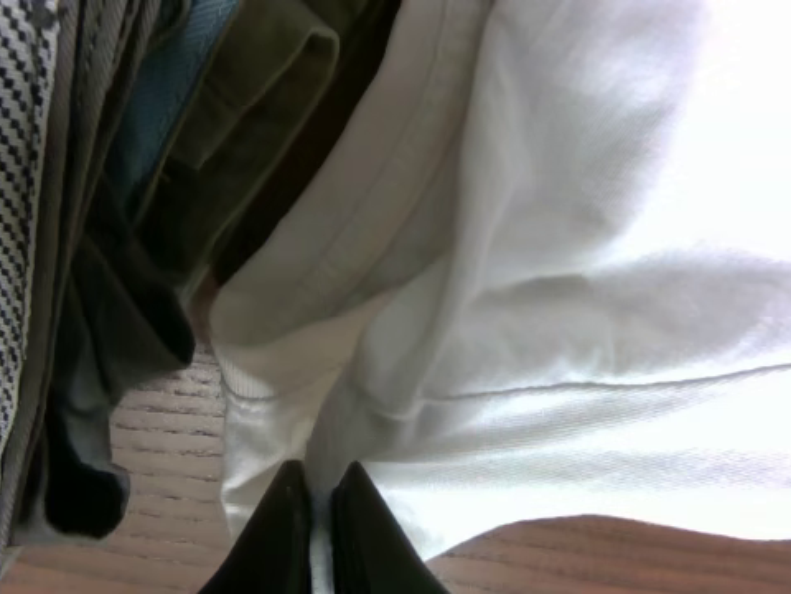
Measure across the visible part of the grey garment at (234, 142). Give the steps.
Real size ≈ 2.0 cm
Edges: (186, 115), (273, 164)
Apparent size = √((273 − 186)² + (164 − 115)²) = 100 px
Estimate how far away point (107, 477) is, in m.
0.102
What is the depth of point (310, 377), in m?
0.129
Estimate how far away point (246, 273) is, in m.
0.122
